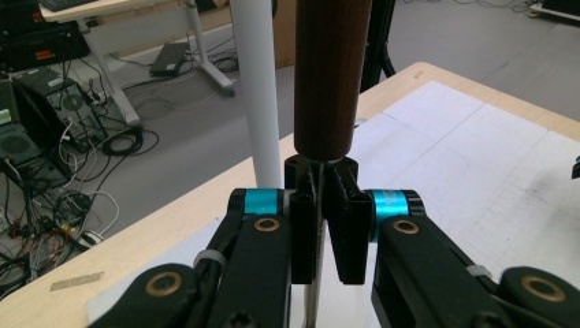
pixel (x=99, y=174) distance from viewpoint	1.43m
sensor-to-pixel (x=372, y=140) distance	0.57m
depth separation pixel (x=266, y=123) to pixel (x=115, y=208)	1.12m
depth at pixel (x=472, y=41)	2.28m
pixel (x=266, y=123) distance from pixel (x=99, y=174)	1.55m
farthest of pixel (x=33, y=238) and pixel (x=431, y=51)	Pixel (x=431, y=51)
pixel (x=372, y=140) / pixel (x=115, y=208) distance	1.20m
